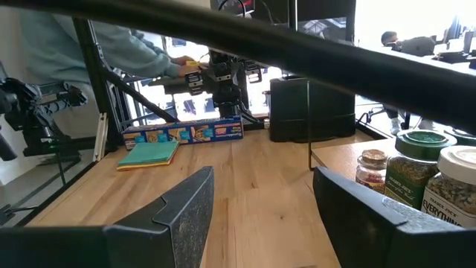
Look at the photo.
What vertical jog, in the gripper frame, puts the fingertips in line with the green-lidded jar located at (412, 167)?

4.8 cm down

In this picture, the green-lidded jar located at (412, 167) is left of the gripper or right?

right

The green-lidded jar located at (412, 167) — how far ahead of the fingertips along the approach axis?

approx. 9.6 cm

